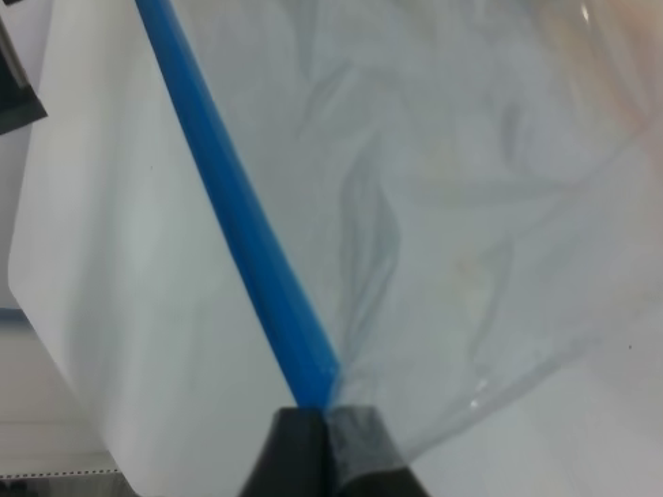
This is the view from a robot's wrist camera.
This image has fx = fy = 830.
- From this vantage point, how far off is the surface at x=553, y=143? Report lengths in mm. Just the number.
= 250
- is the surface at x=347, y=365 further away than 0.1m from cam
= Yes.
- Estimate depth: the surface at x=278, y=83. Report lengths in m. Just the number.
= 0.384
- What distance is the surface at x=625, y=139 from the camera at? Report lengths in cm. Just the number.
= 22.7
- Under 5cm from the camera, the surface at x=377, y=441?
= No.
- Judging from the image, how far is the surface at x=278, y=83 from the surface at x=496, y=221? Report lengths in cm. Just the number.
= 15.3
